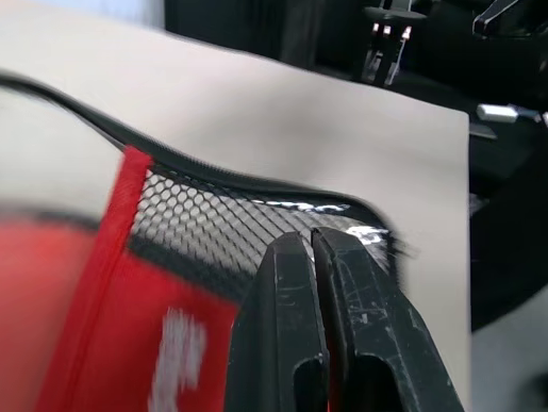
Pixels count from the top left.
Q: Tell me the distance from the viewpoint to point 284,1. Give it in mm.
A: About 1039 mm from the camera.
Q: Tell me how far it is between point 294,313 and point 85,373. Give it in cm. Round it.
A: About 14 cm, straight-line.
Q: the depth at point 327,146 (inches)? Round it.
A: 14 in or so.
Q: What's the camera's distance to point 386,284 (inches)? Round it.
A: About 3 in.
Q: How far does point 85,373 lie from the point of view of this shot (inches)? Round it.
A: 6 in, roughly.
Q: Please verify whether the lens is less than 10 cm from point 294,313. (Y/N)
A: Y
